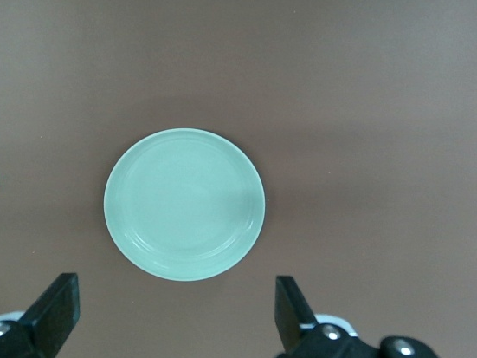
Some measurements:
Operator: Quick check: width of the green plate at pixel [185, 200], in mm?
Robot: 198 millimetres
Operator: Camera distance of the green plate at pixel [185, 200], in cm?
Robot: 43.5 centimetres
